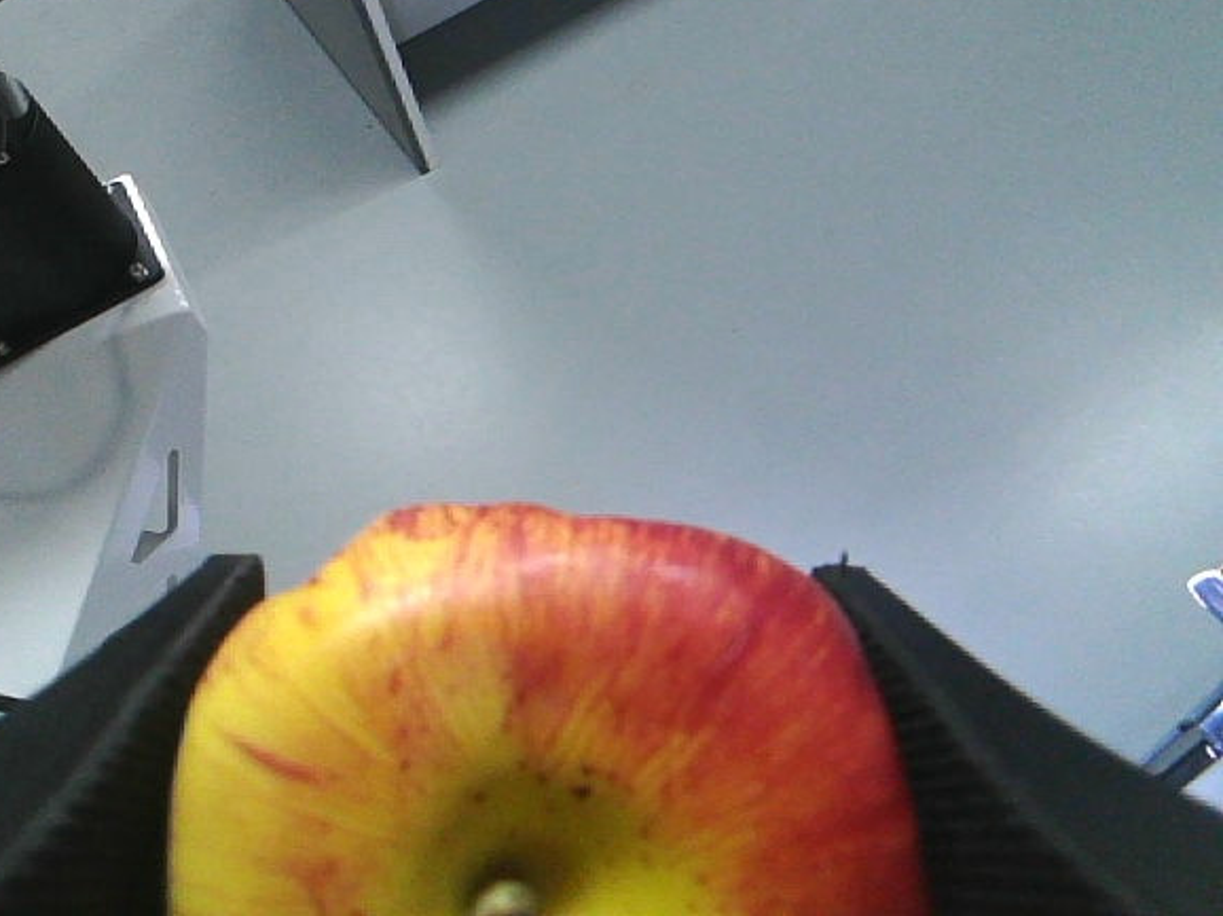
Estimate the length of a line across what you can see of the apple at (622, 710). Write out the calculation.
True size ~ 6.1 cm
Edges: (191, 710), (883, 710)
Size in pixels = 883 - 191 = 692 px
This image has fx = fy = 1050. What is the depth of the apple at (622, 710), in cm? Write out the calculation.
Depth = focal length * true size / size in pixels = 1050 * 6.1 / 692 = 9.3 cm
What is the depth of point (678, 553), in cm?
9.6
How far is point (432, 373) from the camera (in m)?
1.405
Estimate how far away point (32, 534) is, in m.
0.421
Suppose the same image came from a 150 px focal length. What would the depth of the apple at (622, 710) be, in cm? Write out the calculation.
Depth = focal length * true size / size in pixels = 150 * 6.1 / 692 = 1.3 cm
